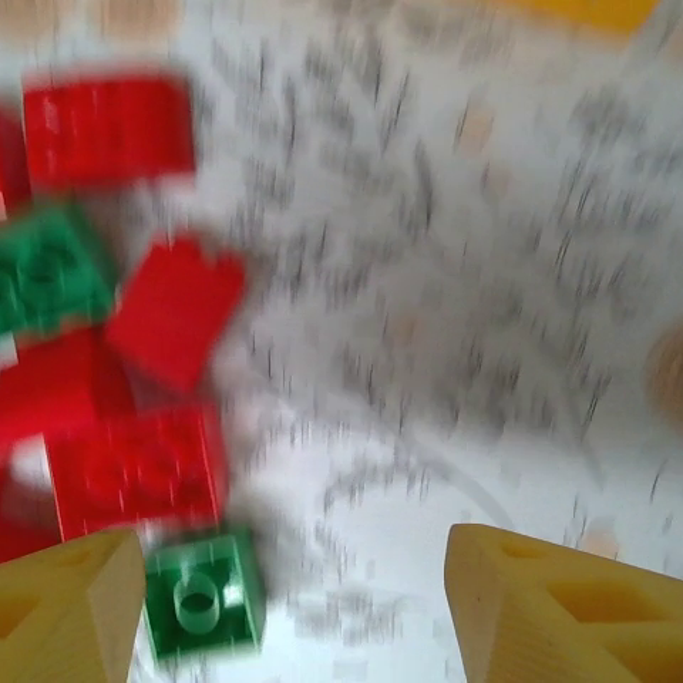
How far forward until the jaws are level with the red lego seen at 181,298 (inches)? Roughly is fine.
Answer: 3 inches
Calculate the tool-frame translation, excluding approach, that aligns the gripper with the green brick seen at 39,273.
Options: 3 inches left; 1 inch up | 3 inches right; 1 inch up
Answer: 3 inches left; 1 inch up
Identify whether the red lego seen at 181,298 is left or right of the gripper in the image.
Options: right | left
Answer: left
